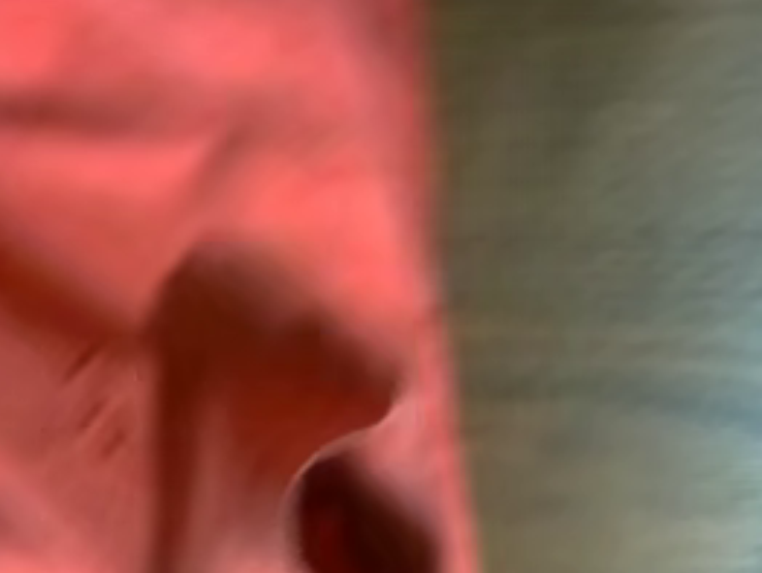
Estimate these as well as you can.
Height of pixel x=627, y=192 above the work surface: 0.0 cm
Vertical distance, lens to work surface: 12.5 cm
